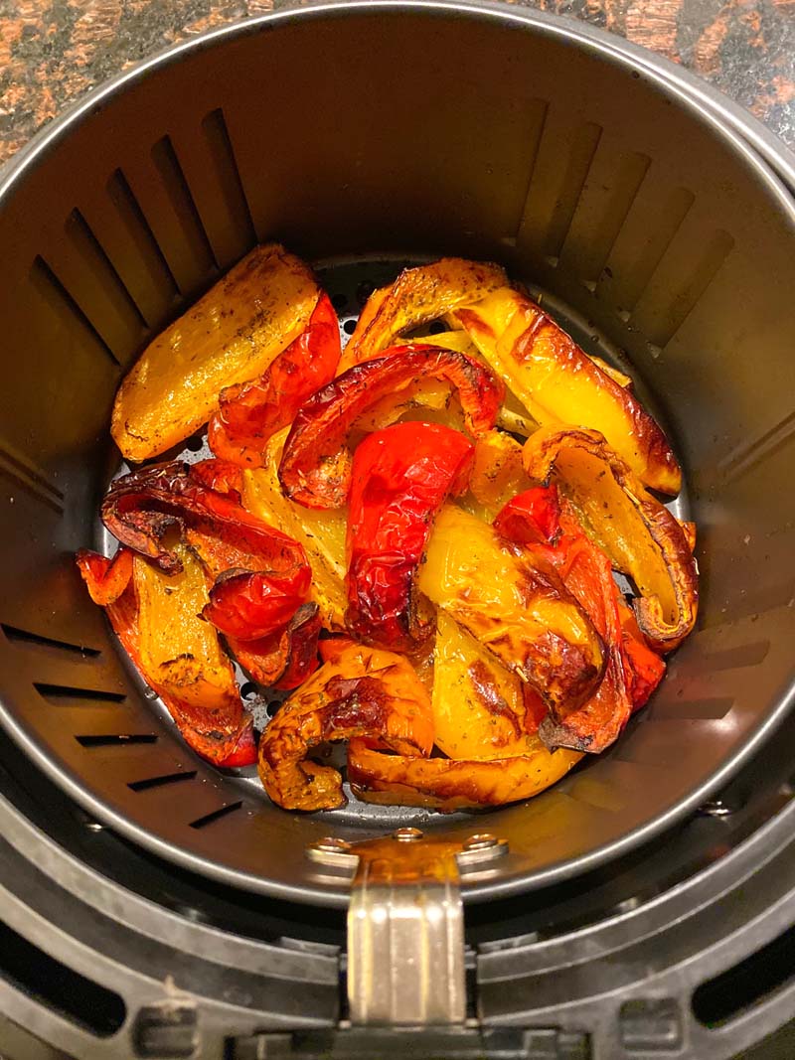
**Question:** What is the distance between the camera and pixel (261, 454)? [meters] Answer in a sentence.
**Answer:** The camera is separated from pixel (261, 454) by 0.329 meters.

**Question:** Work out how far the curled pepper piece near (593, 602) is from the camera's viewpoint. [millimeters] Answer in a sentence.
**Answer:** The curled pepper piece near (593, 602) appears at a camera distance of 304 millimeters.

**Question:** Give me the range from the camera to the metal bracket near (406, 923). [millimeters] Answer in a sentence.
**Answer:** Relative to the camera, the metal bracket near (406, 923) sits at a depth of 236 millimeters.

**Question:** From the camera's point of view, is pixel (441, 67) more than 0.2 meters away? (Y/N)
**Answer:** Y.

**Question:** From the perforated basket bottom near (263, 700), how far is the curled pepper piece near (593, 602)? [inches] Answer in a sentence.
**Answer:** Going straight from the perforated basket bottom near (263, 700) to the curled pepper piece near (593, 602) covers 3.9 inches.

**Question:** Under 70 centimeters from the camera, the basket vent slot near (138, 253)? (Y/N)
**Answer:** Y.

